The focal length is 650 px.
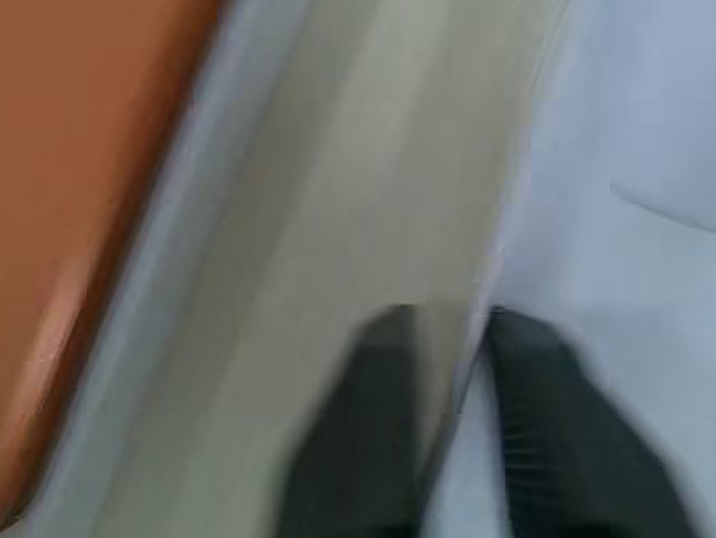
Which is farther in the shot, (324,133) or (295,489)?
(324,133)

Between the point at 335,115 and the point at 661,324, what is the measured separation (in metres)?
0.067

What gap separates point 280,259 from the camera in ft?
0.383

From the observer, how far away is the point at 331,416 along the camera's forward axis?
72 millimetres

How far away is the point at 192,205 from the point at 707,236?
82 millimetres

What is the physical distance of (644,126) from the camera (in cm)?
10.3

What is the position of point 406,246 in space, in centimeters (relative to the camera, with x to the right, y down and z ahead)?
(0.9, -0.4, 11.4)

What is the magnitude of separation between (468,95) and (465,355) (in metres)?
0.049

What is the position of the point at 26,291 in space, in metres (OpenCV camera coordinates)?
(-0.046, 0.003, 0.091)

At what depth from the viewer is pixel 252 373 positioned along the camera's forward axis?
0.112m

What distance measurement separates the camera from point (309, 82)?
0.122 metres

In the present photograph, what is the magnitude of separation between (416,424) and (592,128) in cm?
6.2

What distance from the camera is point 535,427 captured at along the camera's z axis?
0.227ft

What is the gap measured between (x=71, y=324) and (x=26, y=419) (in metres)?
0.015

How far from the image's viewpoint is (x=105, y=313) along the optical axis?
0.310 feet

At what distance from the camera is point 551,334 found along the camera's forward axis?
3.24 inches

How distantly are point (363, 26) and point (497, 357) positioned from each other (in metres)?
0.072

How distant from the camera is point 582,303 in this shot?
0.327ft

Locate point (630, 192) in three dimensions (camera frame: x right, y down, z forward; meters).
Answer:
(0.044, -0.012, 0.101)

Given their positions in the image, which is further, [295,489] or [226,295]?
[226,295]
